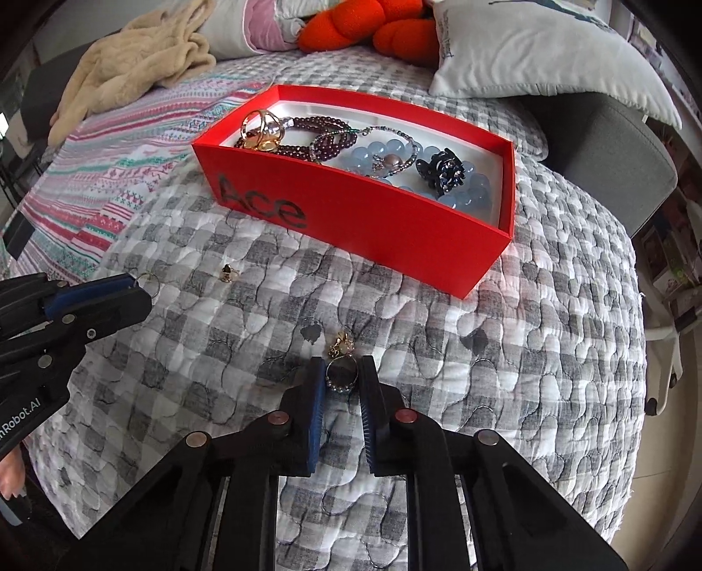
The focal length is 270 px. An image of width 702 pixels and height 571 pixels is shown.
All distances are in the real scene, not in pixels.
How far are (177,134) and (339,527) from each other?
0.505m

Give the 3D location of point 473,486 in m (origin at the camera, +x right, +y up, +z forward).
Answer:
(0.036, -0.053, 0.055)

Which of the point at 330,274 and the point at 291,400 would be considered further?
the point at 330,274

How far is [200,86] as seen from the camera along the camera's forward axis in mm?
393

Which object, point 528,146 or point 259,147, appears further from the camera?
point 528,146

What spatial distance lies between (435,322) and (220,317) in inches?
4.54

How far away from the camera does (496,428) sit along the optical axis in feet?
0.357

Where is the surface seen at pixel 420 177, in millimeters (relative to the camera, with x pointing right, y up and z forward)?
(40, 62, 128)

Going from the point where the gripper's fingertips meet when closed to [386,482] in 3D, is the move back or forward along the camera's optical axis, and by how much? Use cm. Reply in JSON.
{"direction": "back", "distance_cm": 3.0}

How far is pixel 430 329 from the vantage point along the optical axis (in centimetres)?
13.4

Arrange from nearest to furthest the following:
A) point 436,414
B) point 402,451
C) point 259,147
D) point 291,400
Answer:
1. point 402,451
2. point 291,400
3. point 436,414
4. point 259,147

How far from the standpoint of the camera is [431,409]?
0.115m

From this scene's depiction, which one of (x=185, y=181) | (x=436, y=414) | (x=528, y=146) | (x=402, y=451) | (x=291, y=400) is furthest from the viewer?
(x=528, y=146)

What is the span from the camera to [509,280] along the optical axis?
0.148 m

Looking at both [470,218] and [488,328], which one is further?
[488,328]

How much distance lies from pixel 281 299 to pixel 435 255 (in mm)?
82

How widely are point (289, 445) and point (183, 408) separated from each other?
80 millimetres

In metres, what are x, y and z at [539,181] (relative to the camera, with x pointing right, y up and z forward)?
(0.195, 0.114, 0.197)

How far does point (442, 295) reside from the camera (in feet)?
0.470

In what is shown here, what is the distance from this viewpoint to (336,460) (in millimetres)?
105

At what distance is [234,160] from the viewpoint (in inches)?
4.95

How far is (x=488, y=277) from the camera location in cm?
14.9

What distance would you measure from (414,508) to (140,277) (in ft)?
0.644

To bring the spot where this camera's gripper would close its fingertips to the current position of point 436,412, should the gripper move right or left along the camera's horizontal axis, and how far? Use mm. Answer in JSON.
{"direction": "right", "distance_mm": 43}

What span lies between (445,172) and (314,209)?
0.070 m

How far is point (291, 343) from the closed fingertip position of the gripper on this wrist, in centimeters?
3.0

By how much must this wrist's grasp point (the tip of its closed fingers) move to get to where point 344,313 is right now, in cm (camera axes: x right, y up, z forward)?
(-0.1, 2.8, 1.0)
